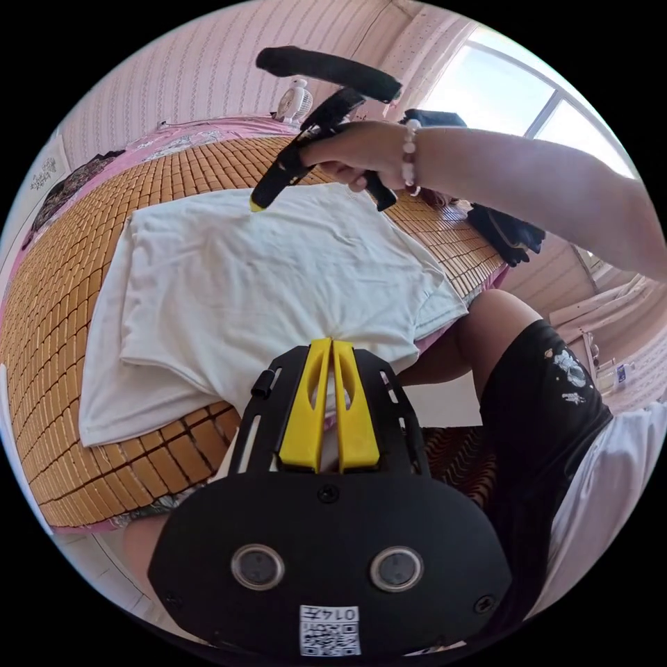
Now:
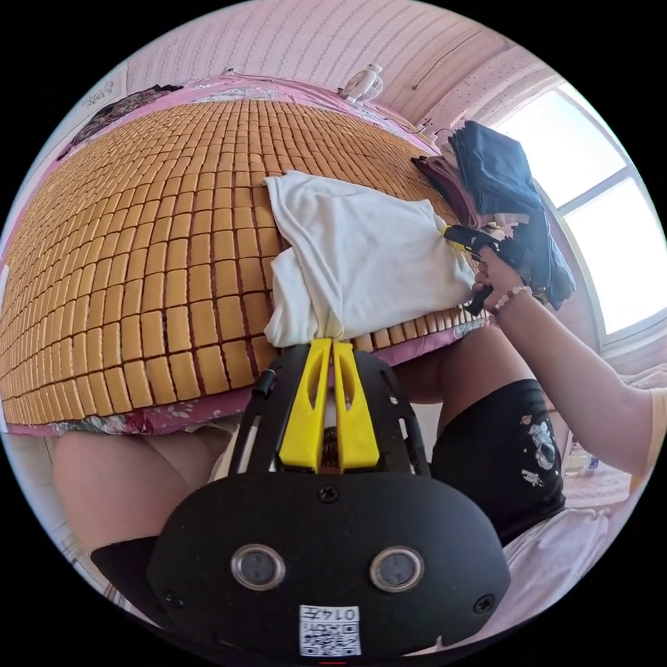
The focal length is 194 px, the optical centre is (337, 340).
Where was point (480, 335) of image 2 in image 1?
[483, 299]
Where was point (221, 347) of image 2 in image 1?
hidden
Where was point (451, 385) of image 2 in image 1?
[475, 353]
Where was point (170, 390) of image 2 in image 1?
hidden
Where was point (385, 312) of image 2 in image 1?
[409, 305]
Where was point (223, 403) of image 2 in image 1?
hidden
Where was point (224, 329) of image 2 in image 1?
hidden
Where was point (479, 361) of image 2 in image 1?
[491, 322]
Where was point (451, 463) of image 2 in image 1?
[502, 414]
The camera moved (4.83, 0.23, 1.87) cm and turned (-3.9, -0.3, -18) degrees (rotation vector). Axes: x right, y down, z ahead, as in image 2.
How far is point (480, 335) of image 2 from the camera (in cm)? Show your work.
Match in image 1: (483, 299)
Lens distortion: too large to triangulate
Estimated depth ≈ 30.2 cm
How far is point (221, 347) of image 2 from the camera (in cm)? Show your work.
Match in image 1: hidden, so can't triangulate
Estimated depth ≈ 14.3 cm
